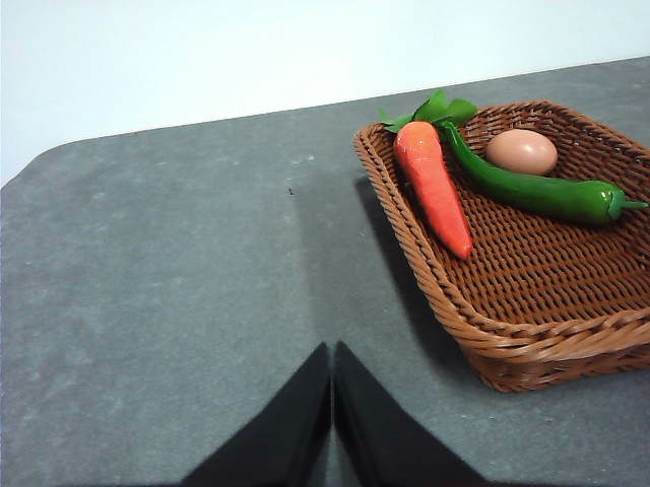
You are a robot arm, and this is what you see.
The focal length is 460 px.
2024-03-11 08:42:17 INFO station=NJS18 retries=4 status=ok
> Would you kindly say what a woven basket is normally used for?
Holding or carrying things
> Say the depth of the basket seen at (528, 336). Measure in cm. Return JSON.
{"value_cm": 19.3}
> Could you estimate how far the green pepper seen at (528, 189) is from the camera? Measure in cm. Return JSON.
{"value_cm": 36.1}
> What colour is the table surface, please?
Dark grey
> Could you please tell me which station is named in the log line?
NJS18
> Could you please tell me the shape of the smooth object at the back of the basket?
Oval, like an egg
